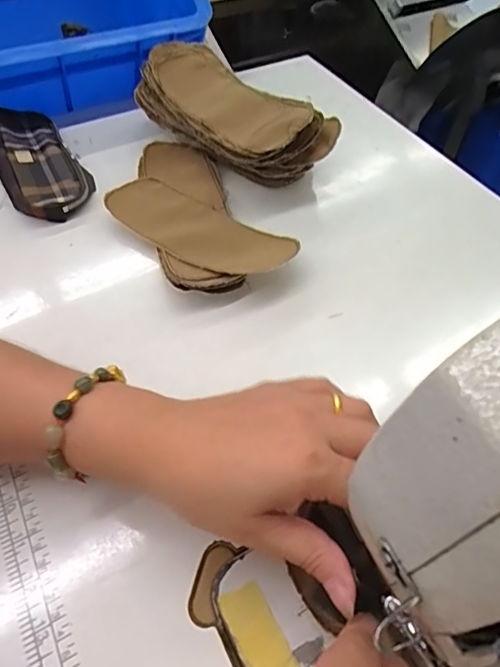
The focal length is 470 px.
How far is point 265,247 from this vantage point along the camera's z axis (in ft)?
1.345

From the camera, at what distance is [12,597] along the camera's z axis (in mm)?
262

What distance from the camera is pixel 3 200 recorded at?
0.452 m

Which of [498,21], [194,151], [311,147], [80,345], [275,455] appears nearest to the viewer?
[275,455]

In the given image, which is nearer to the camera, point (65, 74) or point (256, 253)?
point (256, 253)

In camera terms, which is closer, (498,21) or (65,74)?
(65,74)

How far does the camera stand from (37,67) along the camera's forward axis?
0.487m

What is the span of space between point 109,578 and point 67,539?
3.5cm

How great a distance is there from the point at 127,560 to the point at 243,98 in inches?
16.40

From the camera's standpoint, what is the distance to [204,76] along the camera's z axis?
48.9cm

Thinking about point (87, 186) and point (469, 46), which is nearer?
point (87, 186)

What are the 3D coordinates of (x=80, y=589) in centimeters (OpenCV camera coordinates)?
(-9.6, 14.4, 26.6)

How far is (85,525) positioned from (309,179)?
38.3cm

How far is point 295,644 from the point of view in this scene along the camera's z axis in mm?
250

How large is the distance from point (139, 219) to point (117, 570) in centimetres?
29.0

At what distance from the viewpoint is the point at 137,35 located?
52.2 centimetres

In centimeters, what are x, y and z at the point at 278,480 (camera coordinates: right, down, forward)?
(1.3, 6.9, 22.0)

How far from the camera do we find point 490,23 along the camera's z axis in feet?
3.634

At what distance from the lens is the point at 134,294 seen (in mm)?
386

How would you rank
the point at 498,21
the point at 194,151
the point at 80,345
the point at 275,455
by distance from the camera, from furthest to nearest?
the point at 498,21 → the point at 194,151 → the point at 80,345 → the point at 275,455

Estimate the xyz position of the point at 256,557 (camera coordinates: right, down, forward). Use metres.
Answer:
(0.004, 0.131, 0.276)

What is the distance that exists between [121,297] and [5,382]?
13.4cm

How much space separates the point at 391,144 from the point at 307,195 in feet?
0.459
